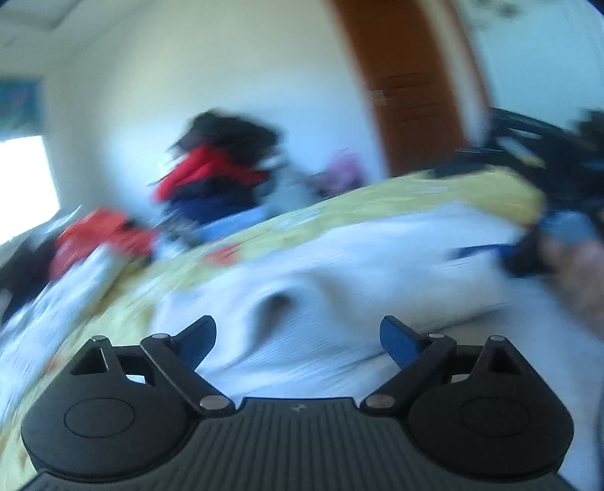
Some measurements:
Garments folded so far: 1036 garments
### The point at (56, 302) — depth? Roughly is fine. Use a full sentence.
The point at (56, 302) has a depth from the camera of 40 cm.

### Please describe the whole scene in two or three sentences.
A black gripper is in front of a bed with a yellowish cover, and a piece of white fabric is spread out on top. Piles of clothes in red, dark and blue tones sit behind it, with pale walls, a bright window on the left and a brown door further back. A blurry dark device and part of a hand can be seen at the right edge.

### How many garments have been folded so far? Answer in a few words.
1036 garments

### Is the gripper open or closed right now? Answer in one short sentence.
The gripper is open.

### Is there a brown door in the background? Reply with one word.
Yes

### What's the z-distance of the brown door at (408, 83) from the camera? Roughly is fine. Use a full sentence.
In this image, the depth of the brown door at (408, 83) is roughly 194 cm.

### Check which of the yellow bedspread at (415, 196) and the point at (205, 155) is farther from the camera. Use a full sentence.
Of the yellow bedspread at (415, 196) and the point at (205, 155), the more remote from the camera is the point at (205, 155).

